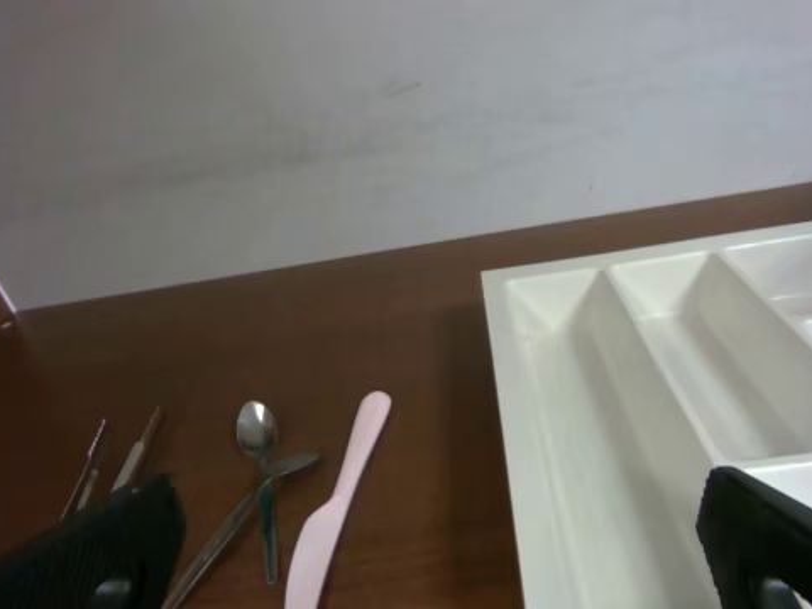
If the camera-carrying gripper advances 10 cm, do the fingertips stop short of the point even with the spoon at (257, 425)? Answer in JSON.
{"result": true}
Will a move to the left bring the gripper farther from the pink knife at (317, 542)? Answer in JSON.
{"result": false}
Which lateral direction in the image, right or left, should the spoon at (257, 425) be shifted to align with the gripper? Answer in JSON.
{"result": "right"}
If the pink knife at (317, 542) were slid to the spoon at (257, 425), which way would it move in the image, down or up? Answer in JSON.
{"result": "up"}
